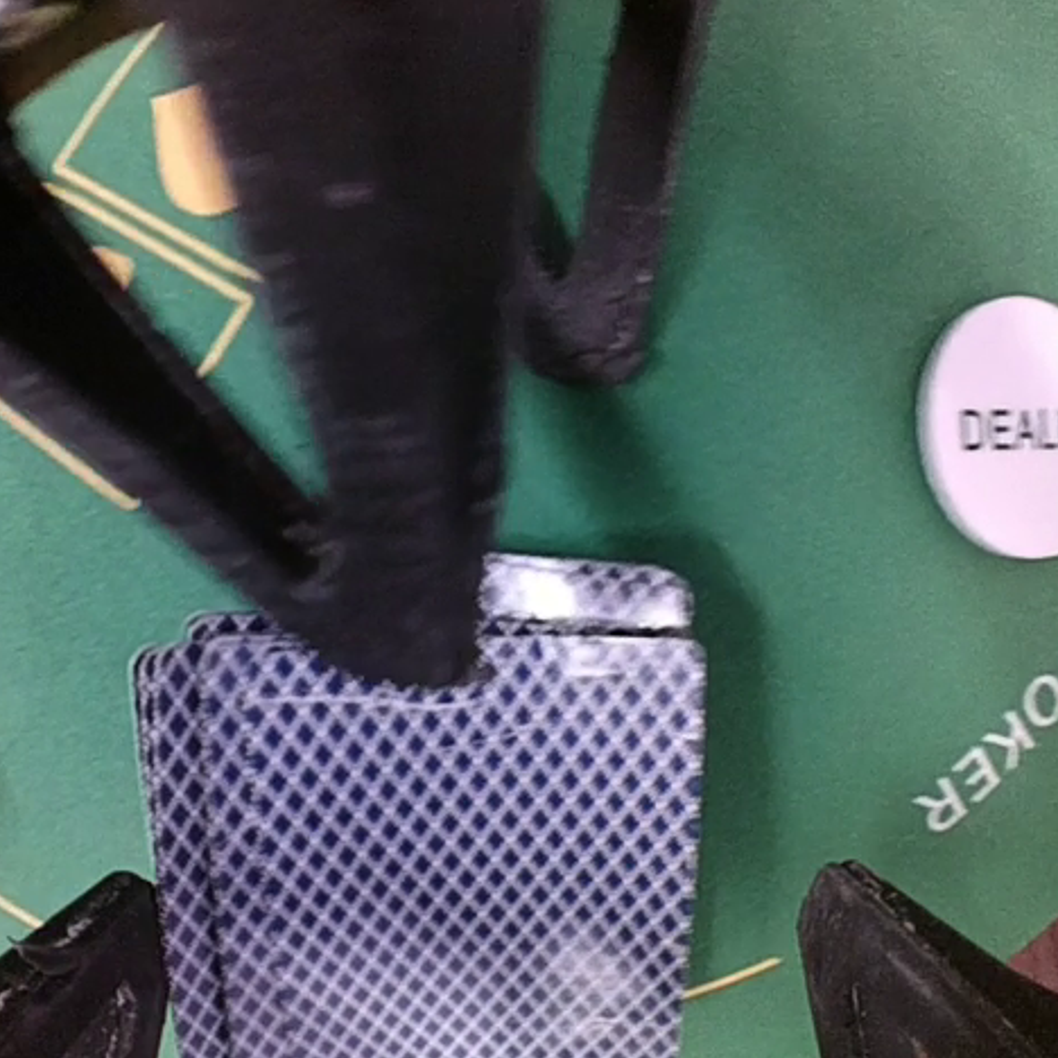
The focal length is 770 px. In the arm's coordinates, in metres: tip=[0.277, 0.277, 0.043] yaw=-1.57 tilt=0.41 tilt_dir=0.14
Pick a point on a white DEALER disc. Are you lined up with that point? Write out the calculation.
White DEALER disc: at (1022, 426)
Going straight down, the gripper lands at: (487, 914)
Gap right in the picture ≈ 0.095 m
Gap up in the picture ≈ 0.068 m
Picture right, in the arm's axes = (cos(yaw), sin(yaw)) = (cos(-1.57), sin(-1.57)) = (0.001, -1.000)
Picture up, in the arm's axes = (-sin(yaw), cos(yaw)) = (1.000, 0.001)
Move = gap right · picture right + gap up · picture up = 0.095 · (0.001, -1.000) + 0.068 · (1.000, 0.001) = (0.068, -0.095) m
New position = tip + move = (0.277, 0.277) + (0.068, -0.095) = (0.345, 0.182) m
Distance to move = √(0.068² + (-0.095)²) = 0.117 m
Lined up (within 0.02 m)? 0.117 ≥ 0.02, so no
